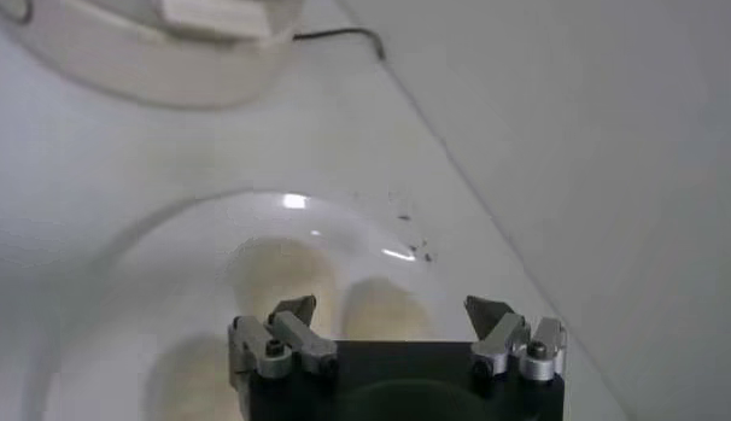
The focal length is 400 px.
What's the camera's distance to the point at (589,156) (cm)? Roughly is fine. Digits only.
43

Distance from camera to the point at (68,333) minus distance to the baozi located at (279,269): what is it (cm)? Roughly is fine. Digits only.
-10

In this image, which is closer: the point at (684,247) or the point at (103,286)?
point at (103,286)

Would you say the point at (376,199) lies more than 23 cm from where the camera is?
Yes.

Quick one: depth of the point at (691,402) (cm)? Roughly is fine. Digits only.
39

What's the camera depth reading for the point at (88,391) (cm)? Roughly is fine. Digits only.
24

